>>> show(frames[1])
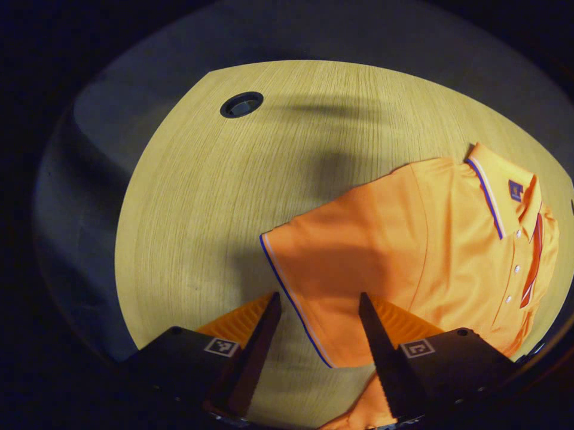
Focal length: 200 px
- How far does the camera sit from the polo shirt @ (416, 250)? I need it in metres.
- approx. 0.13 meters
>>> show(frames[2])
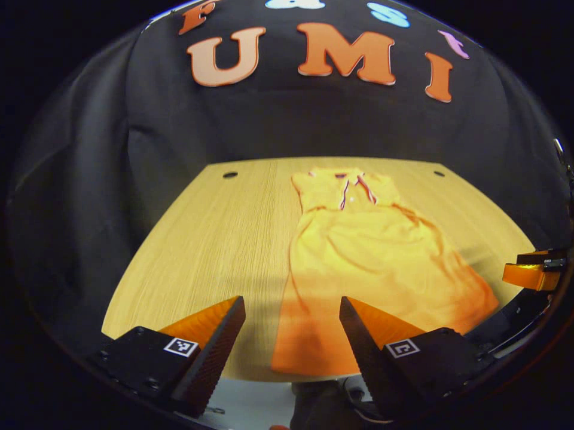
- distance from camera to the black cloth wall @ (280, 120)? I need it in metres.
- approx. 0.47 meters
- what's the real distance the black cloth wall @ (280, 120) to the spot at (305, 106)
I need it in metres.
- approx. 0.08 meters
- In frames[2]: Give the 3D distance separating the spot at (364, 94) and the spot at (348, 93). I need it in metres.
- approx. 0.06 meters
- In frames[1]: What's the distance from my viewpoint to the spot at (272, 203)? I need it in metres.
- approx. 0.16 meters
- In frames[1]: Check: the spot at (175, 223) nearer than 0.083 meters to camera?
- no
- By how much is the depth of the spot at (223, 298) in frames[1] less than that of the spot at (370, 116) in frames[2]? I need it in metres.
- 0.32 meters
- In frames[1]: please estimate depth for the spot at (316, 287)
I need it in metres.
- approx. 0.14 meters
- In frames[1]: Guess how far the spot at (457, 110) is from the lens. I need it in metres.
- approx. 0.15 meters
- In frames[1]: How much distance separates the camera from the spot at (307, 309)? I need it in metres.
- approx. 0.13 meters
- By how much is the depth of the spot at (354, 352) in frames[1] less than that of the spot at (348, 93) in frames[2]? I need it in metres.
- 0.30 meters
